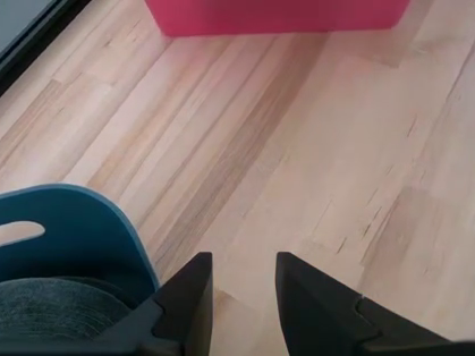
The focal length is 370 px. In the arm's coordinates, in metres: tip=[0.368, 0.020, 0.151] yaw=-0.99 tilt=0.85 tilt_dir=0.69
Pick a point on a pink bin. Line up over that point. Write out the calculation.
Pink bin: pixel (188, 17)
Going straight down, the gripper lands at: (258, 346)
Error right in the image ≈ -0.049 m
Error up in the image ≈ 0.294 m
Image right, in the arm's axes = (cos(yaw), sin(yaw)) = (cos(-0.99), sin(-0.99)) = (0.549, -0.836)
Image up, in the arm's axes = (-sin(yaw), cos(yaw)) = (0.836, 0.549)
Move = error right * image right + error up * image up = -0.049 * (0.549, -0.836) + 0.294 * (0.836, 0.549) = (0.219, 0.202) m
Target = tip + move = (0.368, 0.020) + (0.219, 0.202) = (0.587, 0.222) m
Distance to move = sqrt(0.219^2 + 0.202^2) = 0.298 m
Lined up to begin with (within 0.02 m)? 0.298 >= 0.02, so no
